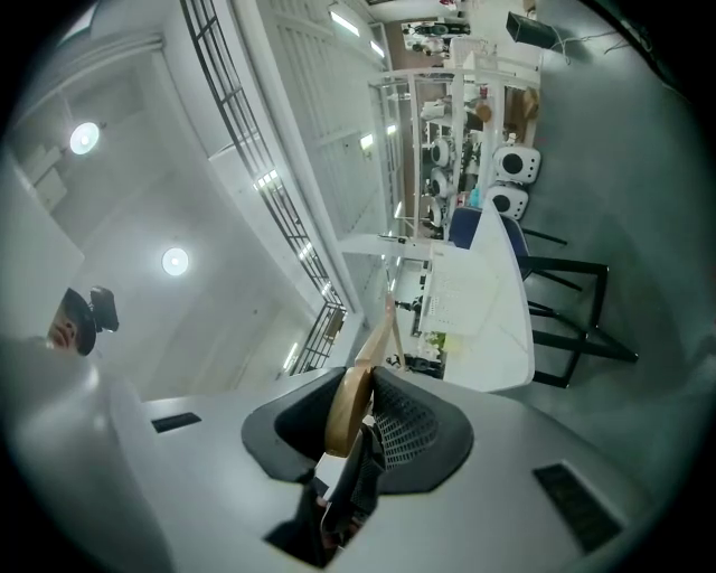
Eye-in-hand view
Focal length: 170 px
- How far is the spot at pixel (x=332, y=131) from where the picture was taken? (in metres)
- I'd estimate 2.112 m.
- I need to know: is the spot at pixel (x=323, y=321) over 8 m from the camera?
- Nope.
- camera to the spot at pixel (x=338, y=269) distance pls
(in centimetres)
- It's roughly 341.6 cm from the lens.
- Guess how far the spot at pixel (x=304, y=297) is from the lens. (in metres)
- Depth: 5.451 m.
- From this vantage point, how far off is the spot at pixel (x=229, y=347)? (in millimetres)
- Looks like 3814 mm.
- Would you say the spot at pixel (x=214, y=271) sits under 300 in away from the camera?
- Yep.
